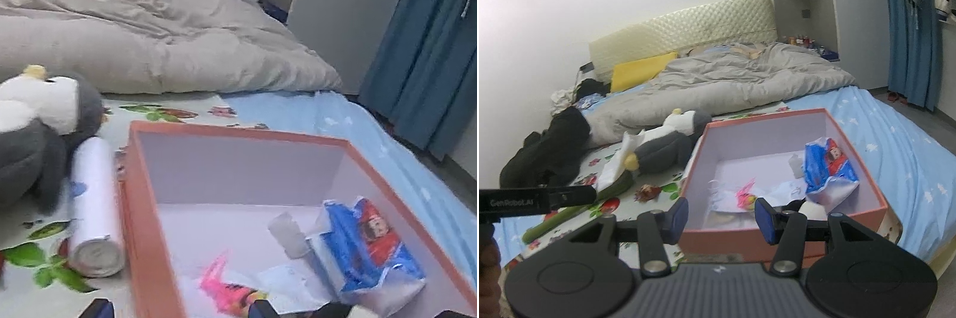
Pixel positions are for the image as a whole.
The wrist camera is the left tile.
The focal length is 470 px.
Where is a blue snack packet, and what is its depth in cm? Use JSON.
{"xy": [364, 247], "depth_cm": 48.0}
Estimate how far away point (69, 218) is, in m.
0.51
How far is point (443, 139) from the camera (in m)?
2.15
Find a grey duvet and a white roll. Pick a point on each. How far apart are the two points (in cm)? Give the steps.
Grey duvet: at (34, 22), depth ≈ 74.6 cm
White roll: at (93, 210), depth ≈ 49.2 cm
Difference across the image ≈ 36.1 cm
Depth difference = 74.6 − 49.2 = 25.4 cm
Total distance = √(difference across the image² + depth difference²) = √(36.1² + 25.4²) = 44.1 cm
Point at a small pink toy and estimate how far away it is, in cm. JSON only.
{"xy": [224, 288], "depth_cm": 46.9}
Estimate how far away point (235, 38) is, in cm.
98.2
